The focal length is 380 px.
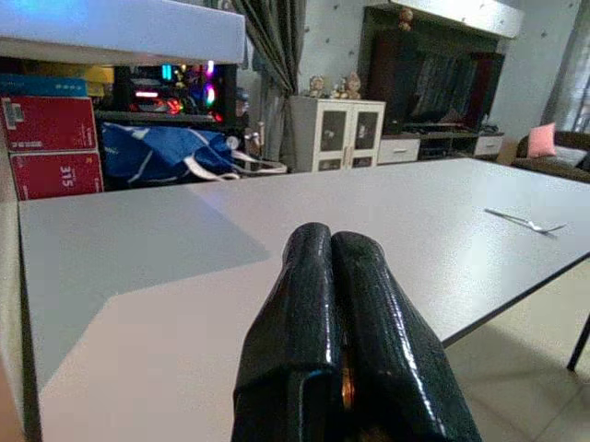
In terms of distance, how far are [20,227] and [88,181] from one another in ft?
0.699

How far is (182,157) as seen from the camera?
3.243 ft

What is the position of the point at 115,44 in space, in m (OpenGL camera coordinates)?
(-0.131, 0.127, -0.270)

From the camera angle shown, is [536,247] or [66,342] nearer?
[66,342]

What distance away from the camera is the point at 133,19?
0.268 m

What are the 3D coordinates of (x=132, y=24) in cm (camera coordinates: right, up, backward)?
(-11.9, 14.2, -26.9)

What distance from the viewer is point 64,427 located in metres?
0.291

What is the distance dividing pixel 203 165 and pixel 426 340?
1071 millimetres

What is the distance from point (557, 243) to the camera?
0.766 m

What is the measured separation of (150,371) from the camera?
1.148ft

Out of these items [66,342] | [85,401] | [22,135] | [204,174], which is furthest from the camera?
[204,174]

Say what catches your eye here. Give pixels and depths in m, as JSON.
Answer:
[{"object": "fork", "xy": [525, 222], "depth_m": 0.873}]

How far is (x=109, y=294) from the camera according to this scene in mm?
459

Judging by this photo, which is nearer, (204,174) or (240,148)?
(204,174)

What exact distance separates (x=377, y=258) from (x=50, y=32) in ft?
0.915

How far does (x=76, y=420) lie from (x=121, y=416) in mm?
33

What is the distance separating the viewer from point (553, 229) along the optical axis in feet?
2.745

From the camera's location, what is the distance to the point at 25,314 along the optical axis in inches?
16.99
